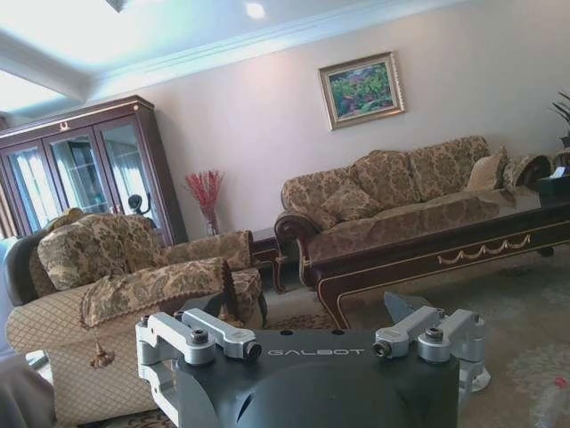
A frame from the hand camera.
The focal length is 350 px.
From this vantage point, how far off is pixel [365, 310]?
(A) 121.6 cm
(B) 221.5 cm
(B)
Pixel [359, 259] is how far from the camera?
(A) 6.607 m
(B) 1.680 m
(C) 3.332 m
(B)
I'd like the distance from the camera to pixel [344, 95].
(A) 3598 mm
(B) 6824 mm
(A)
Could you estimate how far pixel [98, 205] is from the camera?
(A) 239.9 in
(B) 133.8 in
(B)
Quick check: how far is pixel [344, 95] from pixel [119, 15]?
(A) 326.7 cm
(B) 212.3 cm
(B)
